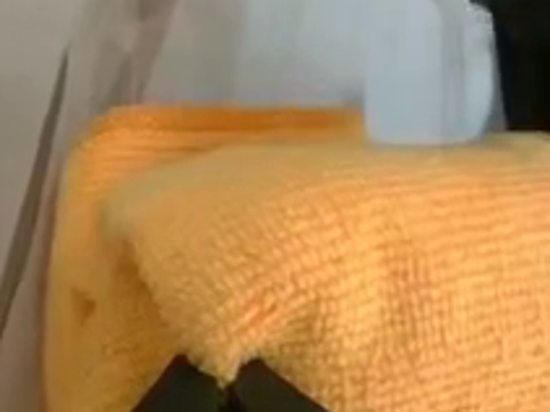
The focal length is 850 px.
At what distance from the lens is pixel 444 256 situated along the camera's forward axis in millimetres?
122

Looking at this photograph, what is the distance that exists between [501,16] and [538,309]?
10.4cm

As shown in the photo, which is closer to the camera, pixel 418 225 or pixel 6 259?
pixel 418 225

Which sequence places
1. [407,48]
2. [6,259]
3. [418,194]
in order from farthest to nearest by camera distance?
1. [407,48]
2. [6,259]
3. [418,194]

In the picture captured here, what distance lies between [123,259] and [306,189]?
2.7 cm

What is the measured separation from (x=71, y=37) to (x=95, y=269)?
0.07 m

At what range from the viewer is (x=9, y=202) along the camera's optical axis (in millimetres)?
152

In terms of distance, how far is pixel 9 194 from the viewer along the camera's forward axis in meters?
0.15

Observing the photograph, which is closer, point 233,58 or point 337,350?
point 337,350

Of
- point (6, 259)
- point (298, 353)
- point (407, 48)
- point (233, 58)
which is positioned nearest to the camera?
point (298, 353)

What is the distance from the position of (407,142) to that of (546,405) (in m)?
0.13

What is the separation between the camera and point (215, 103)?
0.20 m

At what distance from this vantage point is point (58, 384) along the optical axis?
0.413 feet

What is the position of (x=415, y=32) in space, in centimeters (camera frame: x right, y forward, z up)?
(4.2, 27.3, 5.3)

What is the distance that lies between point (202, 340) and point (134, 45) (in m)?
0.11

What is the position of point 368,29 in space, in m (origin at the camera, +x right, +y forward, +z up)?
(0.026, 0.255, 0.051)

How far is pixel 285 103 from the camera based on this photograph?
0.22m

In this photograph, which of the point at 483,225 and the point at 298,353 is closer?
the point at 298,353

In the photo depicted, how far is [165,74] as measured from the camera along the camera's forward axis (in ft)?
0.63

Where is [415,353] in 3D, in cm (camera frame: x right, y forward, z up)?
(1.8, 11.5, -2.0)

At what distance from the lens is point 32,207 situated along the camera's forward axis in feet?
0.51

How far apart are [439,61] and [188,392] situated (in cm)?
20.6

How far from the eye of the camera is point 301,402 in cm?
8.9
